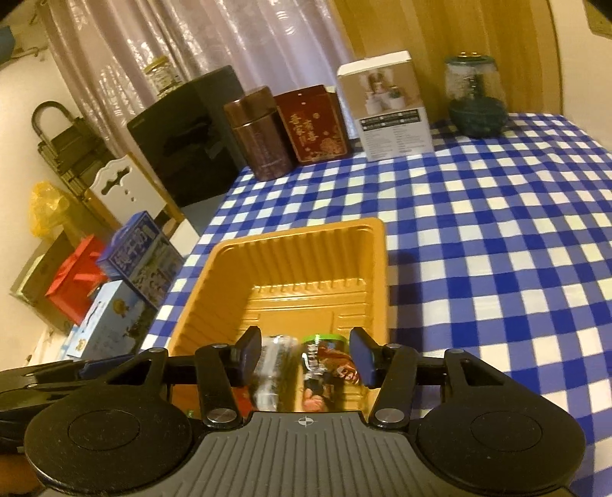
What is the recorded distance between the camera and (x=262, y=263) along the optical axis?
14.08 inches

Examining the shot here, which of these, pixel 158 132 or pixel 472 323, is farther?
pixel 158 132

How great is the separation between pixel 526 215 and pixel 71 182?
225.8 centimetres

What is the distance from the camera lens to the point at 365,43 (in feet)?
1.477

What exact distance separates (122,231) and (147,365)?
0.891m

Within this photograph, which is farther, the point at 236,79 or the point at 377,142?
the point at 236,79

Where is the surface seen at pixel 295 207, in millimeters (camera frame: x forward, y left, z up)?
(491, 16, 99)

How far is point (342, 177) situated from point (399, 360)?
0.467 meters

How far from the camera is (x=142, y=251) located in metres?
0.806

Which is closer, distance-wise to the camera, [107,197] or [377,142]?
[377,142]

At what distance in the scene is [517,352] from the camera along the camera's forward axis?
19.6cm

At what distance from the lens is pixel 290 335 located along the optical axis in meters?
0.310

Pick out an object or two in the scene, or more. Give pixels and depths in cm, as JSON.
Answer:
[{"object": "orange tray", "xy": [291, 260], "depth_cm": 34.5}]

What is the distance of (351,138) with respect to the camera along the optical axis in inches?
22.62

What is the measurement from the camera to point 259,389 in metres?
0.245

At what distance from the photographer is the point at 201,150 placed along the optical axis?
2.567 feet

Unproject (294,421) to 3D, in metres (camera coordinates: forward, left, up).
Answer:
(0.056, 0.002, -0.034)

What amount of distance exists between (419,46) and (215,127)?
1.885 feet
